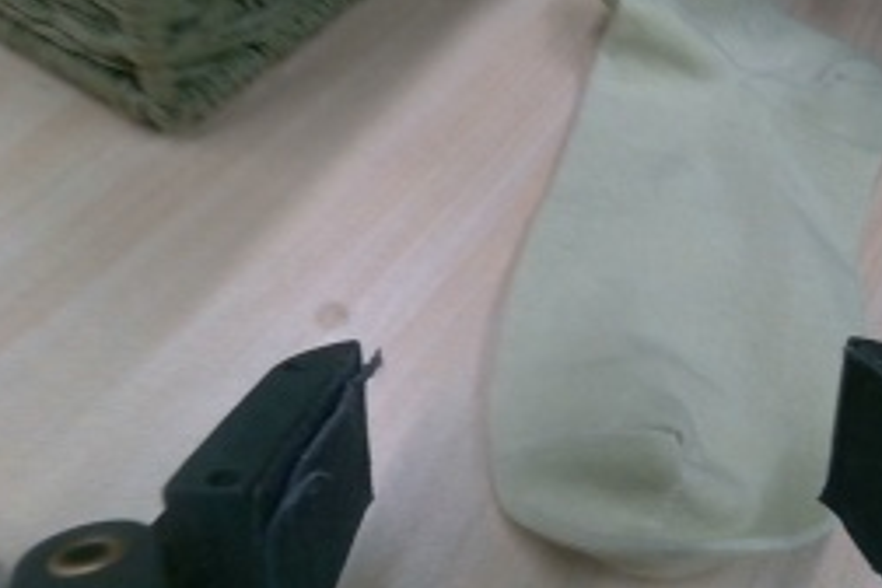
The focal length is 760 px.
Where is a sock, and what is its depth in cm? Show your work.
Location: (684, 302)
Opposite edges: (522, 248), (858, 302)
Size in pixels = √((858 − 522)² + (302 − 248)²) = 340 px
True size ≈ 8.1 cm
Distance from the camera = focal length × true size / size in pixels = 760 × 8.1 / 340 = 18.1 cm
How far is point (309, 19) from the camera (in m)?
0.174
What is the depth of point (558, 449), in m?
0.140
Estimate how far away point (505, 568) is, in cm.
12.7
